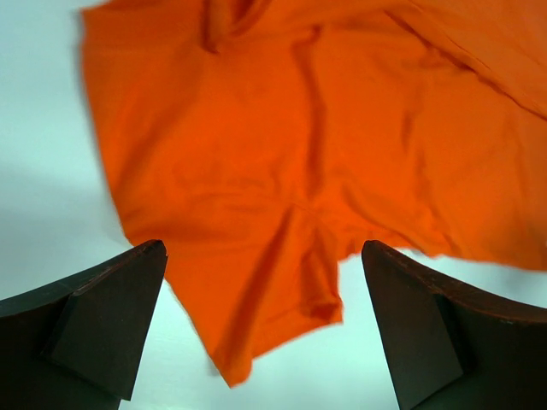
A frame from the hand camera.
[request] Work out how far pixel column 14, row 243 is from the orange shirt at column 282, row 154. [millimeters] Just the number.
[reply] 197
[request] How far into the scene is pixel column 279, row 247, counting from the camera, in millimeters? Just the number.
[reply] 296
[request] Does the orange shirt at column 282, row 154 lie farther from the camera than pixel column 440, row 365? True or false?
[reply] true
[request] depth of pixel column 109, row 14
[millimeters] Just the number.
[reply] 201
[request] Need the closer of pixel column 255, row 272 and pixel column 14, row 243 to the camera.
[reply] pixel column 14, row 243
